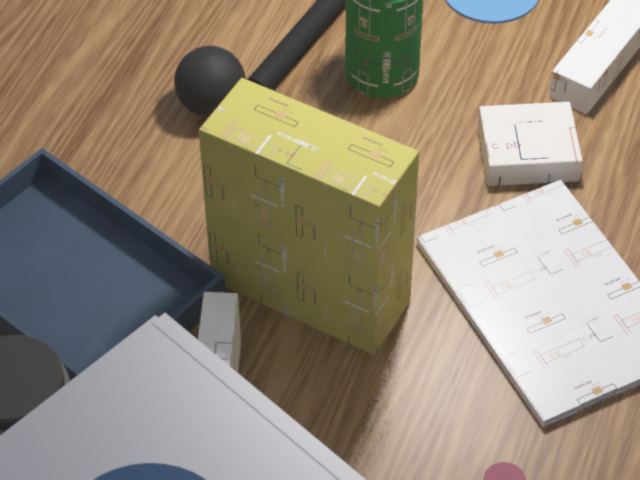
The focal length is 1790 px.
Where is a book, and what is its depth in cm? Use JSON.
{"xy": [544, 298], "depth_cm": 152.7}
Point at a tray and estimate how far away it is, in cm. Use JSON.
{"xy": [87, 265], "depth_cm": 156.0}
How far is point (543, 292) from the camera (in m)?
1.531
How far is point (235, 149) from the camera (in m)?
1.394
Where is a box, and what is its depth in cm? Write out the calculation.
Location: (529, 143)
Edge pixels: (481, 146), (577, 141)
Span in pixels = sqrt((577 - 481)**2 + (146 - 141)**2) = 96 px
Real span ~ 8.7 cm
Distance from the camera = focal length * real span / span in pixels = 1790 * 8.7 / 96 = 162.2 cm
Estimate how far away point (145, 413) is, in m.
1.202
